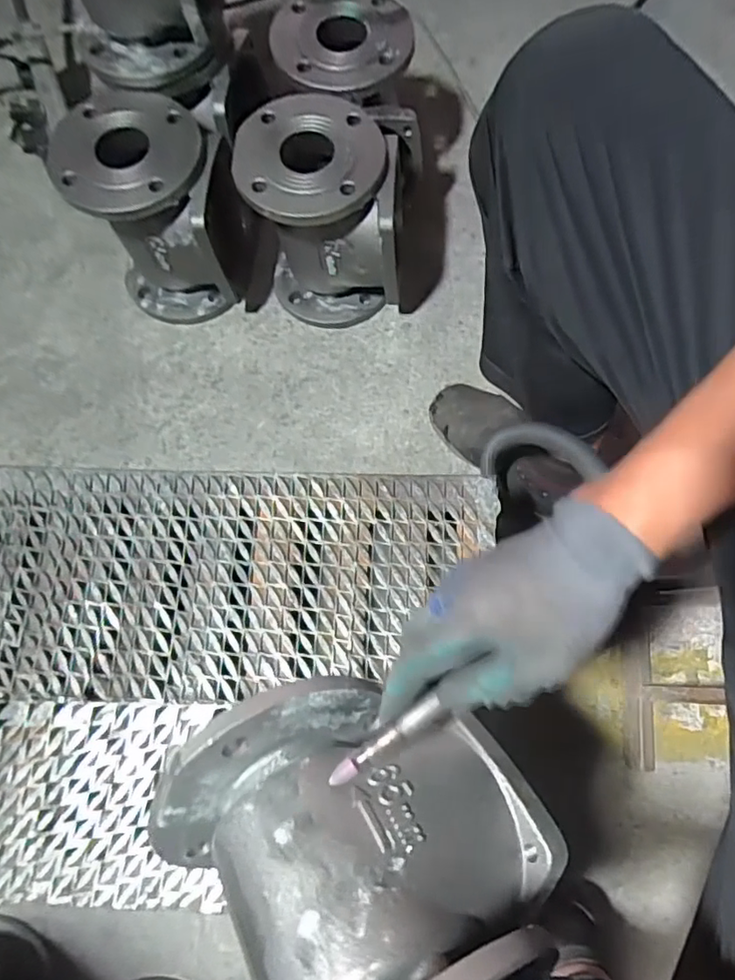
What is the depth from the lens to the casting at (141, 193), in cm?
76.6
